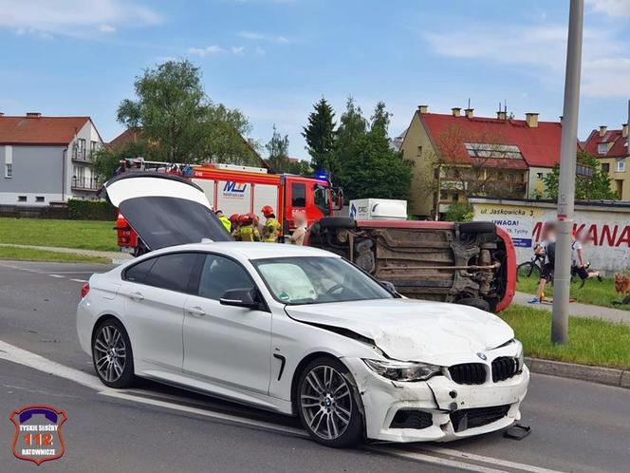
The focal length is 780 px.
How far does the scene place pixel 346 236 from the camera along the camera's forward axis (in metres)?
11.8

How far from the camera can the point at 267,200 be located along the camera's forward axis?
2405 cm

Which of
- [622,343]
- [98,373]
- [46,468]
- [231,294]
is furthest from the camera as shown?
[622,343]

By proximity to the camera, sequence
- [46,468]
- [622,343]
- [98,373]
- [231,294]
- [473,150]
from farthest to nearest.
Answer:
1. [473,150]
2. [622,343]
3. [98,373]
4. [231,294]
5. [46,468]

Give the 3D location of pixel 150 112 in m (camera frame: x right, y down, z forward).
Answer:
(-13.98, -10.51, 66.56)

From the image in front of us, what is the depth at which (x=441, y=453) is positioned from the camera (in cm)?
560

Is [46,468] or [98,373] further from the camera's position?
[98,373]

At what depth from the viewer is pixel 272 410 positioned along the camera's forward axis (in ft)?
20.0

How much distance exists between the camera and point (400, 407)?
17.5 ft

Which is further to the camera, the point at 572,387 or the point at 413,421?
the point at 572,387

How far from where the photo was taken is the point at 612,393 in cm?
840

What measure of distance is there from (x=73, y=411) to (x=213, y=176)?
53.7 feet

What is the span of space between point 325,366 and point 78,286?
1238cm

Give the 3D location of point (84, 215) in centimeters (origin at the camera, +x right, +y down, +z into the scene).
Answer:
(-2097, -195, 7144)

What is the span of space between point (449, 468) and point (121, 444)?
235 cm

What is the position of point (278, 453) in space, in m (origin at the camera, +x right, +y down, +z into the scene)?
(-0.26, 1.53, 5.54)

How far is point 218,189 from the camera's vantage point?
22.7 meters

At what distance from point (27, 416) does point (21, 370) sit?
194cm

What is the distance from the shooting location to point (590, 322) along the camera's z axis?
12.2 meters

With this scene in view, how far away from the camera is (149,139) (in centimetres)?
6712

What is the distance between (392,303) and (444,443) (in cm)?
123

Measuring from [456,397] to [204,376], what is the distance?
89.1 inches

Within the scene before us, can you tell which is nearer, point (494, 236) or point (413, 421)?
point (413, 421)
